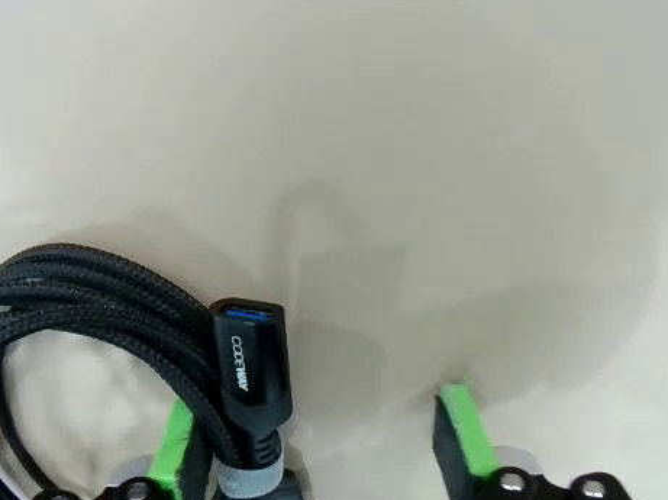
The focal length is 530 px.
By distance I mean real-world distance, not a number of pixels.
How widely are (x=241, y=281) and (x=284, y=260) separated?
1.3 cm

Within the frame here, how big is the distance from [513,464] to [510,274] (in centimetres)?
5.0

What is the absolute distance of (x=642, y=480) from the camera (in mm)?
161

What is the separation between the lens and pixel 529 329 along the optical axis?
0.140 metres

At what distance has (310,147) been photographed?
12.5 cm

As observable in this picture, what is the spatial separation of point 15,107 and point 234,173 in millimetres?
64

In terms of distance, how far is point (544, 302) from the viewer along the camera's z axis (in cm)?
13.8

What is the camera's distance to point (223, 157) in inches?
4.92

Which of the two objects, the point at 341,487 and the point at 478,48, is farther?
the point at 341,487

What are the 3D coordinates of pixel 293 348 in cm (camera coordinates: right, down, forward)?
(-1.1, 2.7, 14.1)

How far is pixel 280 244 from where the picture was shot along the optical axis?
132 mm

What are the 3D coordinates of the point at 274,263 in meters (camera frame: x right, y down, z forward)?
(-0.015, 0.003, 0.133)

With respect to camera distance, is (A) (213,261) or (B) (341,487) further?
(B) (341,487)

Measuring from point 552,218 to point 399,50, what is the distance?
59 mm

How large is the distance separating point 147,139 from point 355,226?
5.7cm

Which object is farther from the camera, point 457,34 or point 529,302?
point 529,302

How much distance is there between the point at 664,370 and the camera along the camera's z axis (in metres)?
0.146

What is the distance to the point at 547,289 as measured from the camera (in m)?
0.137

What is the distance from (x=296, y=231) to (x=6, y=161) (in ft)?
0.272

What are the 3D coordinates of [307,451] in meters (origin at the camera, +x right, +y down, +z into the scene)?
(-0.008, 0.061, 0.151)

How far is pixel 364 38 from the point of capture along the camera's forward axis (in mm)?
117
